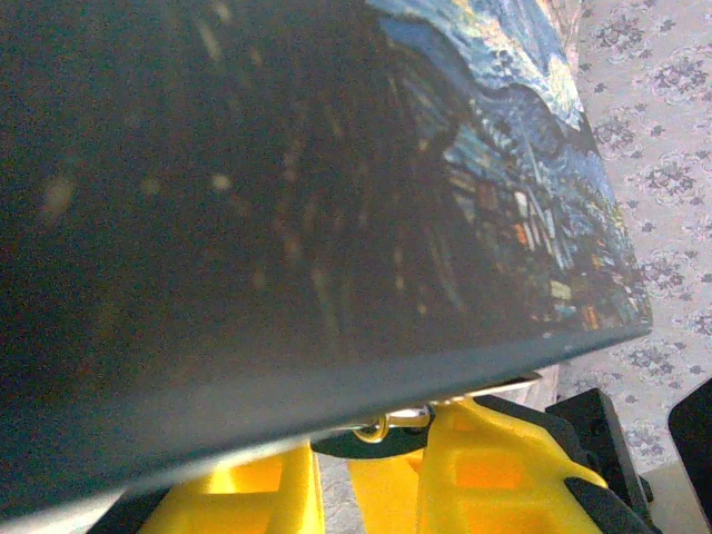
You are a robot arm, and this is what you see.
the depth at the point at (226,483) (m)? Answer in JSON. -> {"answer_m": 0.063}
What depth does the camera see the point at (260,483) at (m)? Answer in JSON. -> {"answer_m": 0.070}
Range to the point at (575,426) (m)? Answer in JSON. -> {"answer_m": 0.160}
Estimate the real-world distance between the point at (603,358) and the point at (575,426). [m] Answer in JSON. -> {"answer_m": 0.505}
Report the depth value at the point at (658,491). [m] Answer in JSON. -> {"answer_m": 0.147}
Which one's nearer, the point at (685,126) or the point at (603,358)? Answer in JSON. -> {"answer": "point at (685,126)"}
